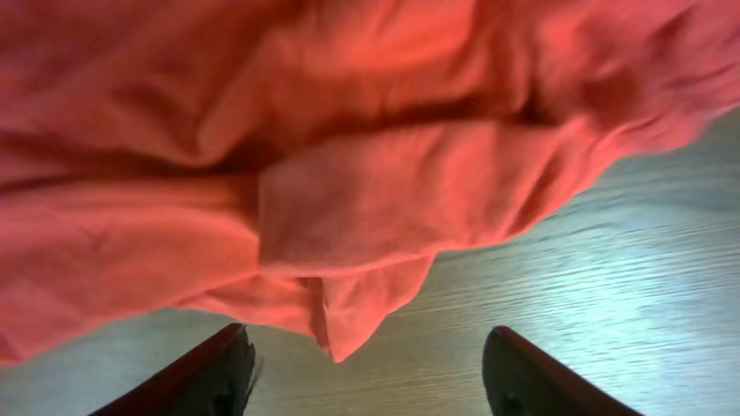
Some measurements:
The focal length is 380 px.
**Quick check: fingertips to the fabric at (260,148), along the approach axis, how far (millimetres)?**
106 mm

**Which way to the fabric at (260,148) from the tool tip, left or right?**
left

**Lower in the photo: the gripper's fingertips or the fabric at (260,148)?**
the gripper's fingertips

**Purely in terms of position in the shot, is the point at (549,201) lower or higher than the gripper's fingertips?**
higher

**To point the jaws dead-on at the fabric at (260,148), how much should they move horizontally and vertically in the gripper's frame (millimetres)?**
left 52 mm and up 21 mm

